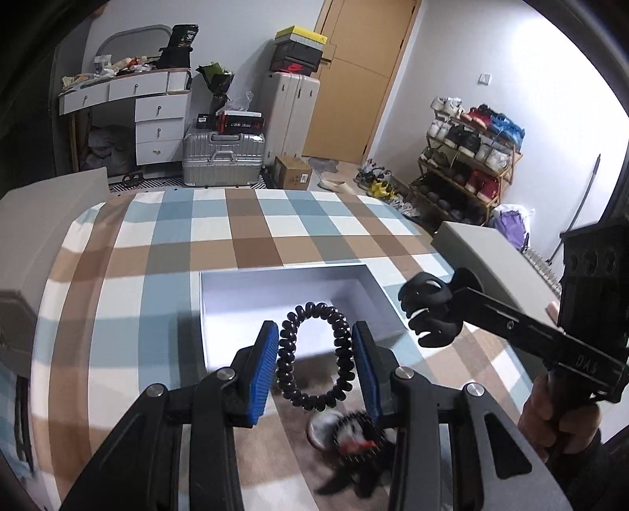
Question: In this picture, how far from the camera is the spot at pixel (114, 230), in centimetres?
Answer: 28.4 cm.

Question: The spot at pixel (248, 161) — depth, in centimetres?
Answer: 126.5 cm.

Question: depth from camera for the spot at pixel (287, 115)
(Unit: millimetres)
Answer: 1323 mm.

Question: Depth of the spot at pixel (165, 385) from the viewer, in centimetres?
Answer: 17.3 cm.

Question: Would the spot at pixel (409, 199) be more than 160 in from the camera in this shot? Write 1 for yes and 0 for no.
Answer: 0

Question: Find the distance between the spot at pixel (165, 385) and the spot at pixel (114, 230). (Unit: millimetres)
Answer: 272 mm.

